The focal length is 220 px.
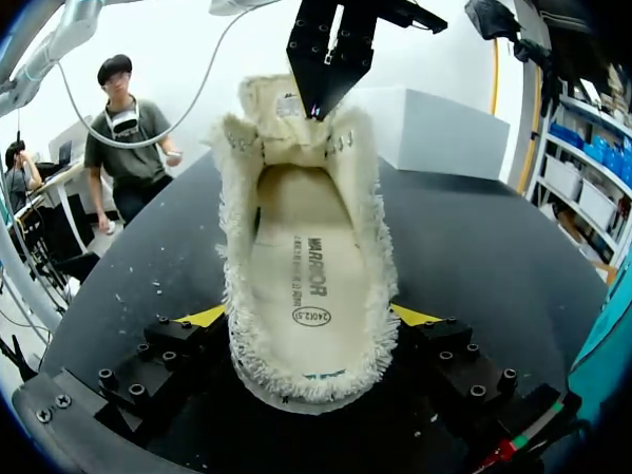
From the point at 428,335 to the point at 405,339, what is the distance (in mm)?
16

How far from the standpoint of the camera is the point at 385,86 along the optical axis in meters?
1.25

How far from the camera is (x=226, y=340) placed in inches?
3.50

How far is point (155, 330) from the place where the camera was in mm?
61

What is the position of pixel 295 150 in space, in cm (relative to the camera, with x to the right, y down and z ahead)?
(-1.7, -7.4, 18.2)

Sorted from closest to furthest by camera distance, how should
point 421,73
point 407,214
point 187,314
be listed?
point 187,314 → point 407,214 → point 421,73

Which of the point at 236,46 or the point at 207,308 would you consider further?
the point at 236,46

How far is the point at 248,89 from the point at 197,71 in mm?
1618

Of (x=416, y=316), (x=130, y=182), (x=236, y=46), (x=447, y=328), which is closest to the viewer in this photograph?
(x=447, y=328)

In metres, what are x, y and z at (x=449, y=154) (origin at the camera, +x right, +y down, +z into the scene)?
(0.248, -0.149, 0.338)

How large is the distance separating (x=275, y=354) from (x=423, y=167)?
38.1 centimetres

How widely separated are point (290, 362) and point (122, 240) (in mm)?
221

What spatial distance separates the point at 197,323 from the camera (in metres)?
0.08

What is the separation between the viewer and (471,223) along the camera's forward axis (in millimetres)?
216

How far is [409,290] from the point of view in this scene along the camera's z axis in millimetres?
140

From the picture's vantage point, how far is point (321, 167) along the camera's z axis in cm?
19.5

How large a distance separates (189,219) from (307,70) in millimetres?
186

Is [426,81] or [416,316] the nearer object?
[416,316]

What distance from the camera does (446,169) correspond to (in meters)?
0.36

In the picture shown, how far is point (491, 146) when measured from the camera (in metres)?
0.33

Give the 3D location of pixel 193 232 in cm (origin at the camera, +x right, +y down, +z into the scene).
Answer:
(-11.5, -0.3, 18.8)

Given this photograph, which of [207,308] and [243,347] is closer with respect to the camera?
[243,347]

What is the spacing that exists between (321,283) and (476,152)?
43.1 centimetres
